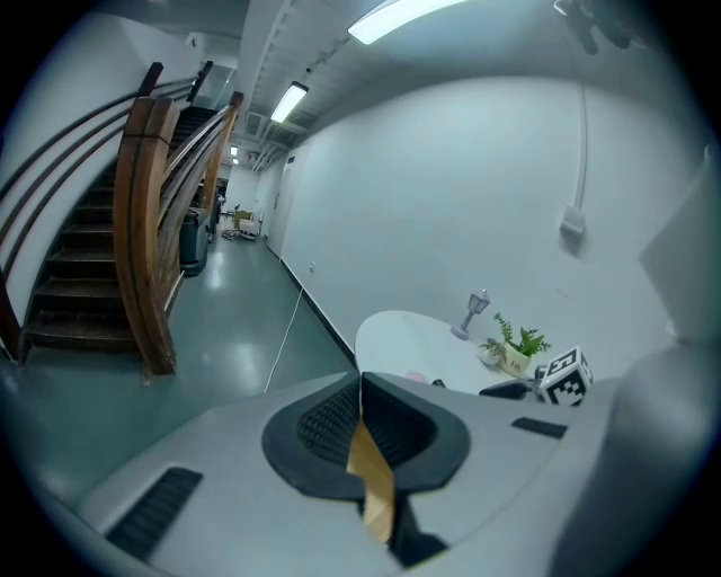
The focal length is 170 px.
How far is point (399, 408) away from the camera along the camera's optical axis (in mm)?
71

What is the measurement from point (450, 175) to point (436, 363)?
887 millimetres

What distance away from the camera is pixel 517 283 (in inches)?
21.12

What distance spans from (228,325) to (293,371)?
2.207ft

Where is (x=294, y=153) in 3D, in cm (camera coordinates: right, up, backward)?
(-121.2, 246.9, -255.6)

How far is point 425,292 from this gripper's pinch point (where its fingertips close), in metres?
0.816

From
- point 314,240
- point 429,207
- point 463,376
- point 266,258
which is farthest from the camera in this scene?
point 266,258

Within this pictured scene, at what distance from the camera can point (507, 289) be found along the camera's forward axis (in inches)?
22.30

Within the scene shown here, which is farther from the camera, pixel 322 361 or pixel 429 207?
pixel 322 361

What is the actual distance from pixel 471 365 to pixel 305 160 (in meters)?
2.976

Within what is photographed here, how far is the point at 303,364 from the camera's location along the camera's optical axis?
1.118 meters

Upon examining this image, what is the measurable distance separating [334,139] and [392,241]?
163.9 centimetres

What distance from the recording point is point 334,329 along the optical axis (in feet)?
4.829

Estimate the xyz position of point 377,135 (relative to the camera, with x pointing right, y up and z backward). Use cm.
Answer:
(14.2, 122.2, -110.1)

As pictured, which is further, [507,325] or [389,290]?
[389,290]

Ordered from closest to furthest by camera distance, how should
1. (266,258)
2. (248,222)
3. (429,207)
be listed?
1. (429,207)
2. (266,258)
3. (248,222)

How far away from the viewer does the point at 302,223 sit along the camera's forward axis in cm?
205.0

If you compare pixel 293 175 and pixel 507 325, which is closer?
pixel 507 325

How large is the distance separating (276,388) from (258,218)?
4333 mm

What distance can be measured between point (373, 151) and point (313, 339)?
162.3cm

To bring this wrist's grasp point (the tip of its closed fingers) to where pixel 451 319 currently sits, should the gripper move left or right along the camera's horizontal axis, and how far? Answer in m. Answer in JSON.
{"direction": "right", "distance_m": 0.423}

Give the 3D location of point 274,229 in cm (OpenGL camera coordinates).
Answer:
(-165.1, 111.8, -298.0)

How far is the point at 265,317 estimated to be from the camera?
1.419 metres

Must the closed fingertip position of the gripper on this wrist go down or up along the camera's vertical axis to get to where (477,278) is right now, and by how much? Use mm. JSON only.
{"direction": "up", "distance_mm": 91}

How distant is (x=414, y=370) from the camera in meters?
0.340

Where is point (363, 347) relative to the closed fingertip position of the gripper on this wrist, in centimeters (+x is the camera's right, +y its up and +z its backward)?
(-0.1, -8.0, -25.4)

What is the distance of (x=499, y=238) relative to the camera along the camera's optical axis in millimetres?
585
